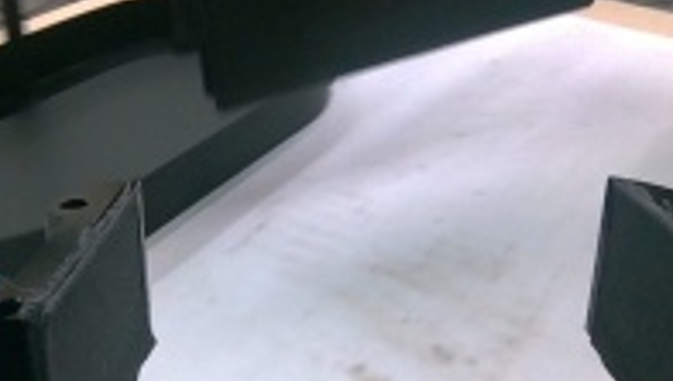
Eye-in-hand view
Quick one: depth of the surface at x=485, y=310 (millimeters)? 287 mm
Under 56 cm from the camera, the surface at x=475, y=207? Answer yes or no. yes
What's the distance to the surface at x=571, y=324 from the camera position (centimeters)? 28.4 cm
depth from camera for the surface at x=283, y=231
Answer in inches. 12.7 in
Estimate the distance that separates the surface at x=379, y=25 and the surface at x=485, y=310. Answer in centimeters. 11.8 cm
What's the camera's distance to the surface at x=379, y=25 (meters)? 0.295 m
